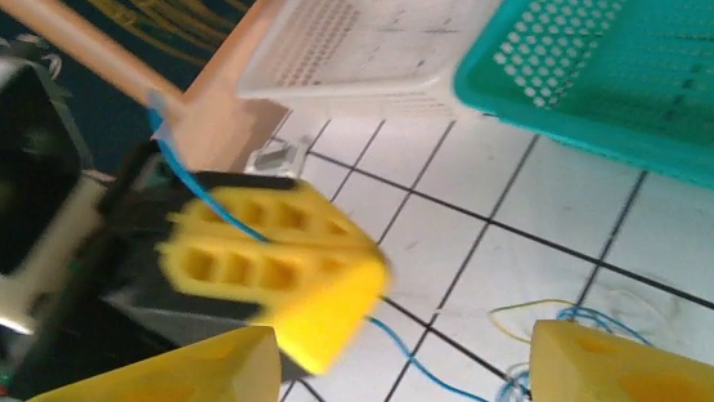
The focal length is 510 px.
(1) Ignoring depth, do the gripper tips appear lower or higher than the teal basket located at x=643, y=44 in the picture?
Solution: lower
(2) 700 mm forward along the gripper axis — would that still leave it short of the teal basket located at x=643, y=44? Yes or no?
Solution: no
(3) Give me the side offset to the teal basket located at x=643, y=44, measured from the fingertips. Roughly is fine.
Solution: right by 8 in
